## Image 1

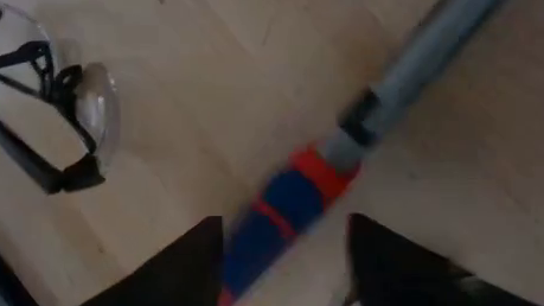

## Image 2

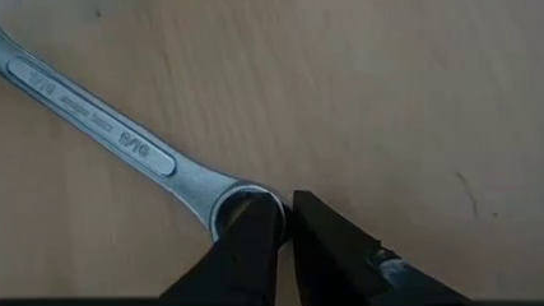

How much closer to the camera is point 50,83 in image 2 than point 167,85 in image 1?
1.7 inches.

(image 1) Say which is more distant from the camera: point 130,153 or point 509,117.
Point 130,153.

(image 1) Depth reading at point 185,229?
8.1 inches.

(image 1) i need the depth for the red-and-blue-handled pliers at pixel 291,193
5.7 inches.

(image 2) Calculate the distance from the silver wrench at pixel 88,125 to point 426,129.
3.9 inches.

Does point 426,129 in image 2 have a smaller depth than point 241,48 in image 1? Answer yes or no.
Yes.

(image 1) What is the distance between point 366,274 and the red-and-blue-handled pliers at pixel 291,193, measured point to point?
2.2 inches.

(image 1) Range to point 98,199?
9.2 inches.

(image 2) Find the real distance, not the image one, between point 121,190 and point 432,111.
3.6 inches.

